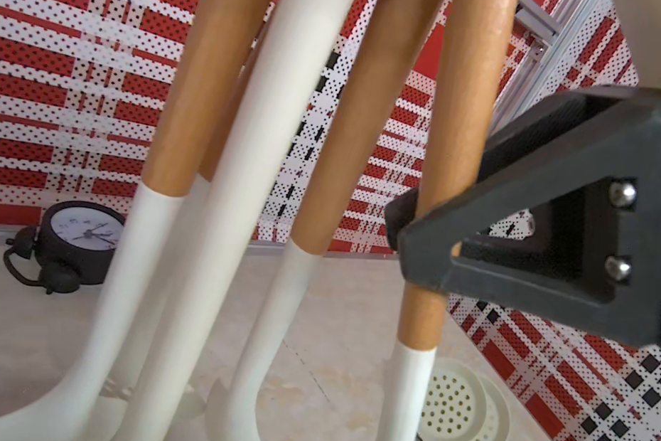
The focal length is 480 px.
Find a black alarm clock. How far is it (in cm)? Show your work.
Location: (74, 242)
Edges: (44, 289), (78, 200)
Span in the image = √((78 − 44)² + (289 − 200)²) = 95 px
Real span ≈ 10.2 cm
Depth = focal length × real span ÷ span in the image = 480 × 10.2 ÷ 95 = 51.5 cm
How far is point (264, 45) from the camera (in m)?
0.15
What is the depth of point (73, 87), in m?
0.49
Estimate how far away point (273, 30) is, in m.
0.14
